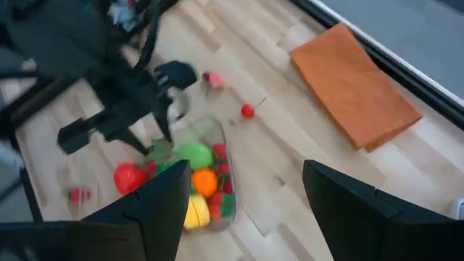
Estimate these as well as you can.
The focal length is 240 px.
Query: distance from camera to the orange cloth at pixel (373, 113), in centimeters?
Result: approximately 40.6 centimeters
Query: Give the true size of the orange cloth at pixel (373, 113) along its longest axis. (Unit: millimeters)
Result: approximately 230 millimeters
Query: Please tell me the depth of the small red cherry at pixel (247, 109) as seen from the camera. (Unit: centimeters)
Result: approximately 45.5 centimeters
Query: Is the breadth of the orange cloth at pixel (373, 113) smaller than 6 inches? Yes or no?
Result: yes
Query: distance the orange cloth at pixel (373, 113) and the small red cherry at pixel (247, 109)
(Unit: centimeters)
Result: approximately 22.0 centimeters
